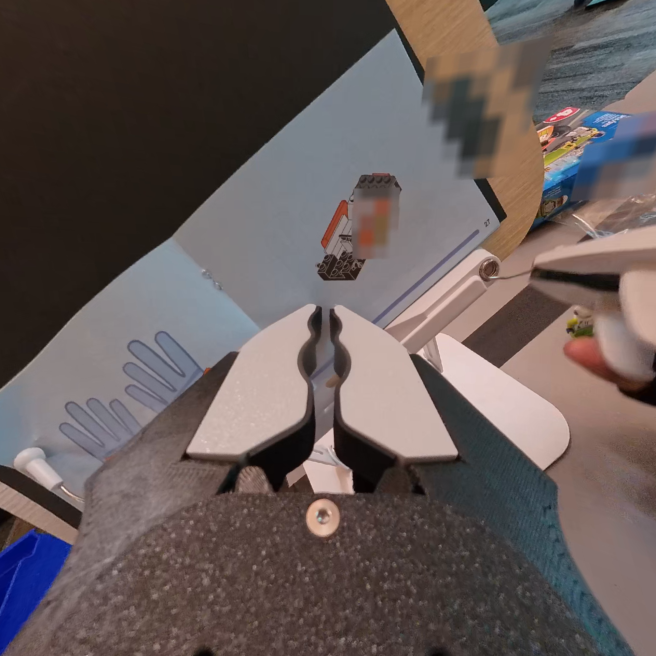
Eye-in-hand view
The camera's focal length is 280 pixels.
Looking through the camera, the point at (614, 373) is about 5.5in away.
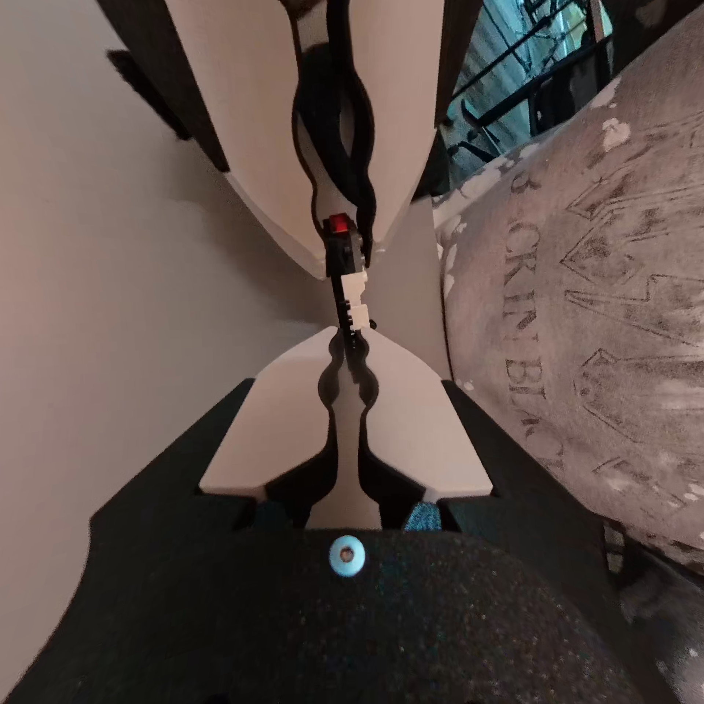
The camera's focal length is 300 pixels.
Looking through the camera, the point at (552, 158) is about 9.8in away.
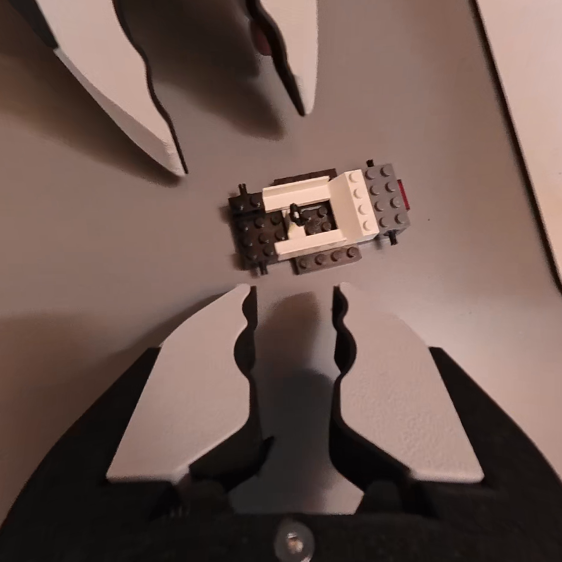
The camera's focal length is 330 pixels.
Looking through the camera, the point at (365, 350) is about 3.5in away.
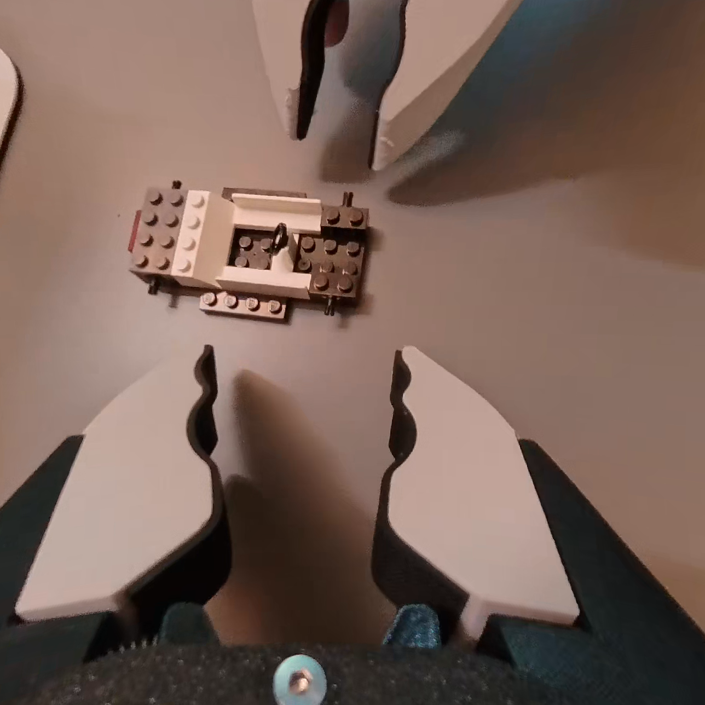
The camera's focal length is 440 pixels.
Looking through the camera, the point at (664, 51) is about 7.0in away.
